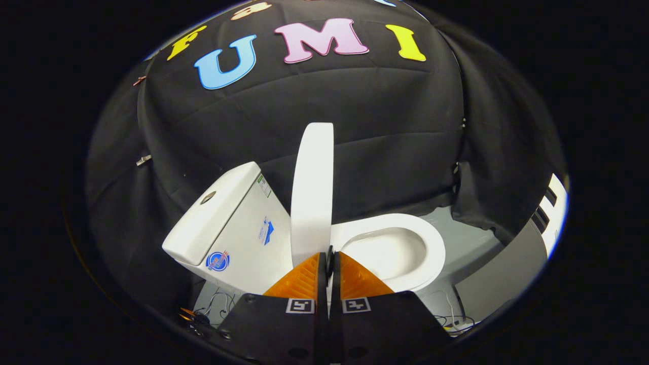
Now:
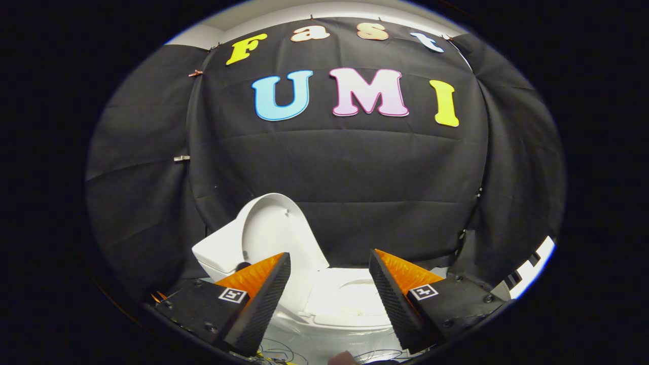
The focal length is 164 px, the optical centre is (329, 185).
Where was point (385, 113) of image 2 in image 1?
[342, 53]
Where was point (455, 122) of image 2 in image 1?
[422, 57]
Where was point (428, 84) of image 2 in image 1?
[384, 27]
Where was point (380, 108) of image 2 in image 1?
[336, 49]
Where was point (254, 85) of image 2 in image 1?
[196, 64]
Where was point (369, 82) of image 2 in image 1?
[319, 30]
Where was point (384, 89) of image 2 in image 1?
[337, 33]
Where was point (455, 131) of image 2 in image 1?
[423, 65]
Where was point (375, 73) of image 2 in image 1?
[324, 22]
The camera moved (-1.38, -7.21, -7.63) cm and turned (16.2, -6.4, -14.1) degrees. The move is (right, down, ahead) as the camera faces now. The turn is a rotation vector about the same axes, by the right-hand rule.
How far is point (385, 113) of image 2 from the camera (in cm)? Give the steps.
In image 1: (342, 53)
Lens distortion: too large to triangulate
Estimated depth ≈ 64.3 cm
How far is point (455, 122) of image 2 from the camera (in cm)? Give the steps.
In image 1: (422, 57)
Lens distortion: too large to triangulate
Estimated depth ≈ 59.3 cm
